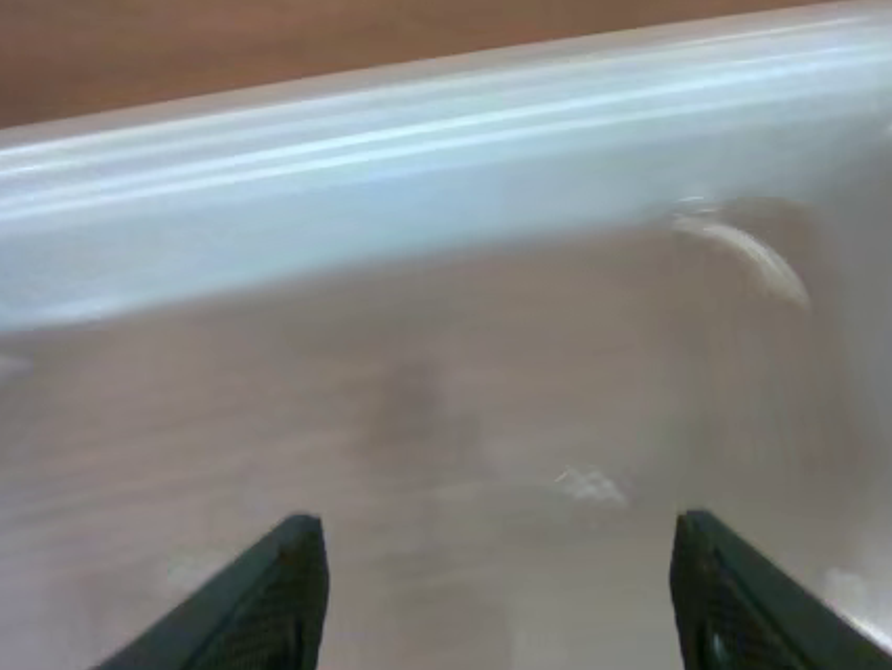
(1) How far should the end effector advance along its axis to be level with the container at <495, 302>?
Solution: 0.123 meters
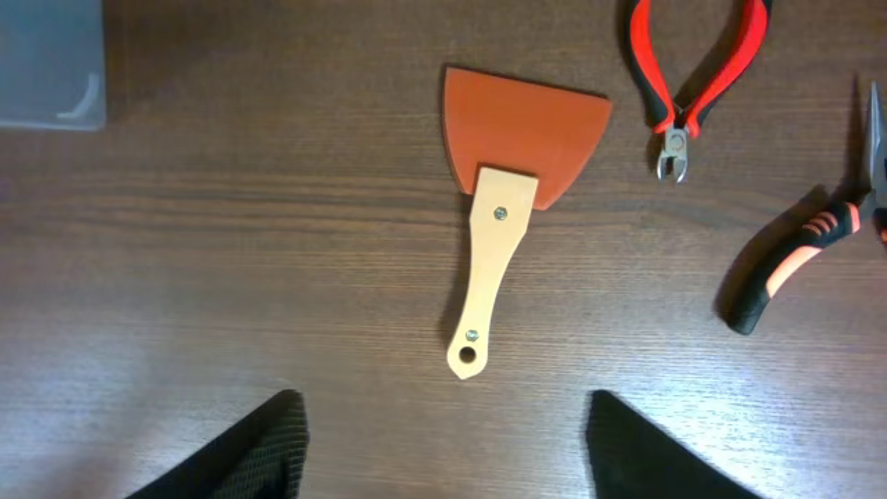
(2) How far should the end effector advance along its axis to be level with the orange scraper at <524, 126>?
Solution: 0.198 meters
